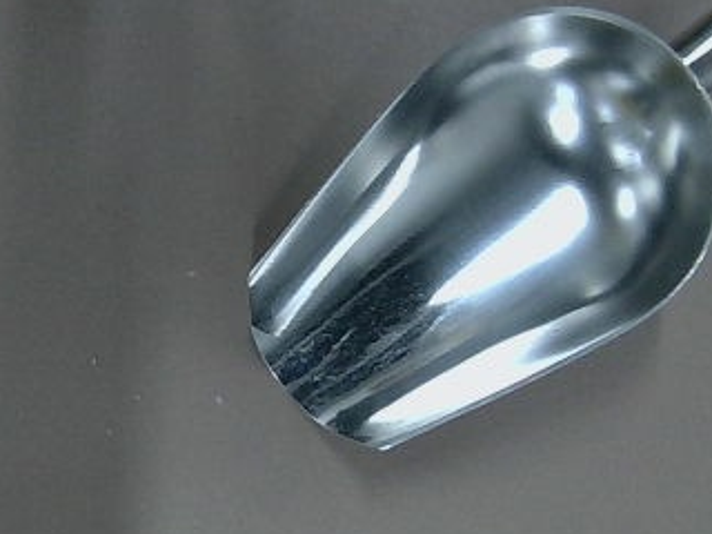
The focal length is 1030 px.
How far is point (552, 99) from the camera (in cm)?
30.6
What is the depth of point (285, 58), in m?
0.338
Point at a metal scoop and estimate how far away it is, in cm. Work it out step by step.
Location: (528, 203)
Edges: (550, 12), (685, 281)
Span in the image = sqrt((685 - 550)**2 + (281 - 12)**2) = 301 px
Actual span ~ 8.7 cm
Distance from the camera = focal length * actual span / span in the image = 1030 * 8.7 / 301 = 29.8 cm
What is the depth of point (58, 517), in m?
0.348
